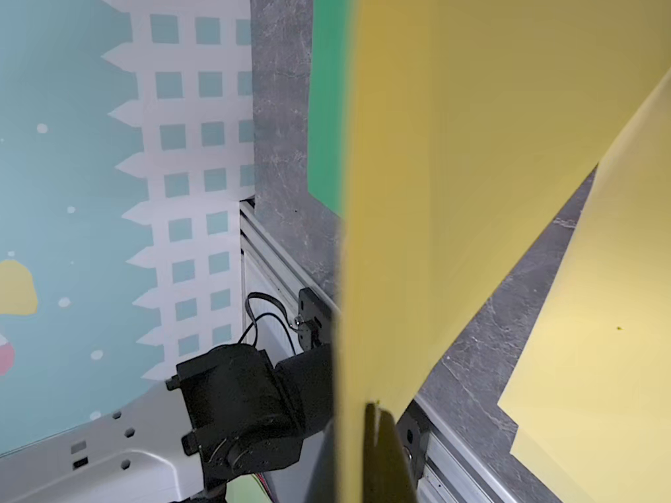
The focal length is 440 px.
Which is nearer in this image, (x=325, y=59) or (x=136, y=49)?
(x=325, y=59)

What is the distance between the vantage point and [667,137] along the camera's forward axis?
16.2 centimetres

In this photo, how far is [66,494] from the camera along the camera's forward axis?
0.932 feet

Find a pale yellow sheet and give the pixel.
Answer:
(520, 55)

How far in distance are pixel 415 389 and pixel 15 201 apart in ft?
1.796

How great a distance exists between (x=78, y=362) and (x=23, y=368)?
0.059 meters

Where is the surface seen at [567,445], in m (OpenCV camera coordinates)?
(0.120, 0.092, 0.234)

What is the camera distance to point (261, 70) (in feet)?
1.634

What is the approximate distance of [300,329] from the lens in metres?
0.487

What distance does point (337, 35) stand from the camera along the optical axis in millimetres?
344

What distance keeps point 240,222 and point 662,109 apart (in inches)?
22.20

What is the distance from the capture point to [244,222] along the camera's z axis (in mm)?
640

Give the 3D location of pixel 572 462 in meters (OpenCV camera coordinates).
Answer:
(0.122, 0.099, 0.234)

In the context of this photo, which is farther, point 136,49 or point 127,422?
point 136,49

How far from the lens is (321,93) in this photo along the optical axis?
1.247 ft

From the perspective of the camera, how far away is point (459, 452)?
317 mm

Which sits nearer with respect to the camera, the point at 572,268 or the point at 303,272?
the point at 572,268

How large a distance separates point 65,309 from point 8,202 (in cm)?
14.4
